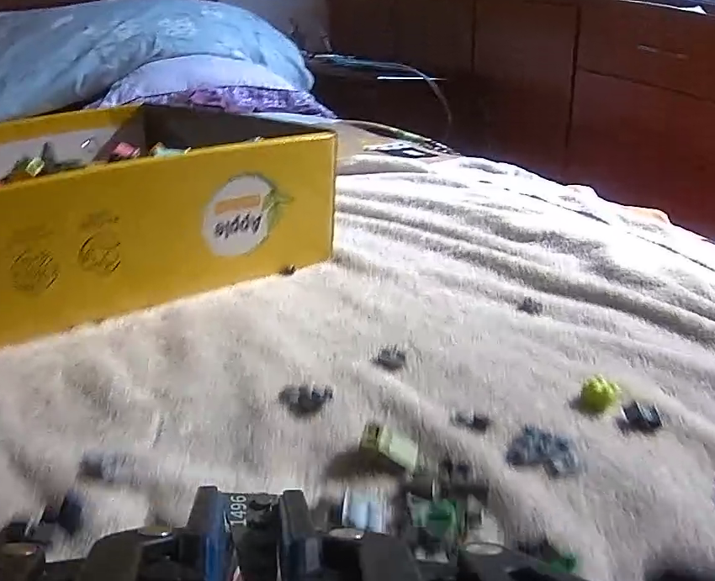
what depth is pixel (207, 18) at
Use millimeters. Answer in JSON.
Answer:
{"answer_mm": 1423}
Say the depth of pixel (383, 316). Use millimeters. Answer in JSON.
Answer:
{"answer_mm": 373}
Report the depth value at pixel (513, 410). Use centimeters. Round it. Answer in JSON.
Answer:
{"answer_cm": 29}
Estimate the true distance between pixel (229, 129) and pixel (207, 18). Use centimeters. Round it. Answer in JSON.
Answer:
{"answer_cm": 107}
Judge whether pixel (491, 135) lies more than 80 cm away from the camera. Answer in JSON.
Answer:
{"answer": true}
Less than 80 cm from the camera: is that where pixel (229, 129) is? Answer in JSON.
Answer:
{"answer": true}
